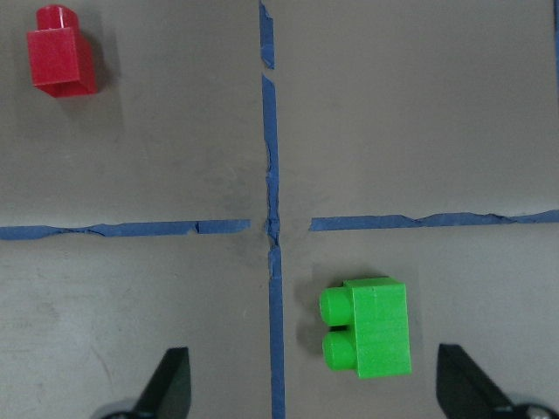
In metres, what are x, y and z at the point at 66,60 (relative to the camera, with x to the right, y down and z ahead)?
(-0.143, -0.099, 0.269)

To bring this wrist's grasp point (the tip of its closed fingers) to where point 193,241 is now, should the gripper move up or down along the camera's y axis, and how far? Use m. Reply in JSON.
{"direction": "up", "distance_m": 0.034}

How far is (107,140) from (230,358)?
0.188 m

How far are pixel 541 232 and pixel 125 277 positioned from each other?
0.327m

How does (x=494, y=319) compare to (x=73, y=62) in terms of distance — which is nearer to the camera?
(x=73, y=62)

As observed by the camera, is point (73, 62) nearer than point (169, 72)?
Yes

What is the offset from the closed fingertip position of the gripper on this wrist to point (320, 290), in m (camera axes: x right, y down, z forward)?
(0.019, 0.004, 0.152)

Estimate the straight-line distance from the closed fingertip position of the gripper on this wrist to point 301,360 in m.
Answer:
0.162

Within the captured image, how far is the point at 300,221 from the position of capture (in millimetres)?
311

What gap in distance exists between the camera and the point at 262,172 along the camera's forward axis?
31.0cm

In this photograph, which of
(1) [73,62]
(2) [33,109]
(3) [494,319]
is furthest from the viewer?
(3) [494,319]

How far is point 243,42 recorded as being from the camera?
1.013ft

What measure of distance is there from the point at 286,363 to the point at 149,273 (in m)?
0.124

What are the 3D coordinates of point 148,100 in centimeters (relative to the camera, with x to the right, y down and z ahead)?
(-9.9, -8.1, 30.4)

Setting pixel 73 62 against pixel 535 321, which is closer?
pixel 73 62

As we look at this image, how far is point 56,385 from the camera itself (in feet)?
0.984

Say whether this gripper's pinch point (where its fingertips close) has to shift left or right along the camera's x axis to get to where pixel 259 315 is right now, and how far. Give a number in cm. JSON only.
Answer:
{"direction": "left", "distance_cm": 2.8}

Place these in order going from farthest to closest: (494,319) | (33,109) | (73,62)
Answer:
(494,319) > (33,109) > (73,62)

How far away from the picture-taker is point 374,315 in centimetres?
27.9

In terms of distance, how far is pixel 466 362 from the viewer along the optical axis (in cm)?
12.8

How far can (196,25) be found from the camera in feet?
1.006

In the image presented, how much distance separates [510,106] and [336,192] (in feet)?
0.512

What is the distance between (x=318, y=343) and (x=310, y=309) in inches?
1.06

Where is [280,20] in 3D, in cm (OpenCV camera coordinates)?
(0.0, -14.5, 31.1)

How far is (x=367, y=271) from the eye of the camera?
314 mm

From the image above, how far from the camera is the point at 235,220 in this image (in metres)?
0.308

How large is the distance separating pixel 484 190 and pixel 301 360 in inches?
7.67
